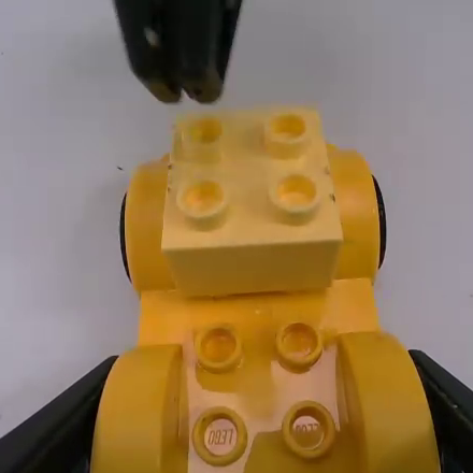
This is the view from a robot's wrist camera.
Wrist camera view: which way, up or down, to aim the gripper at the small yellow block?
up
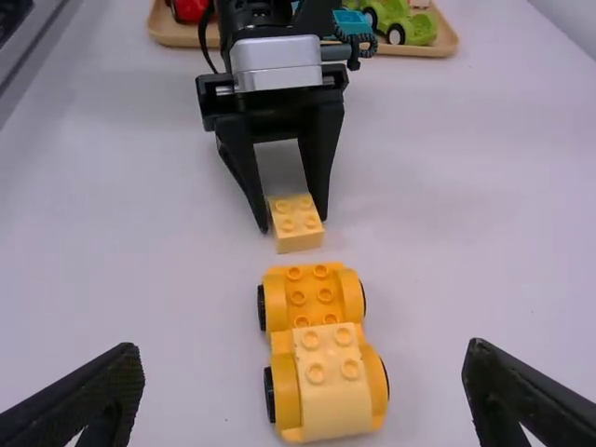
Wrist camera view: which way, up or down, to aim the gripper at the brown wooden tray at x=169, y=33?
up
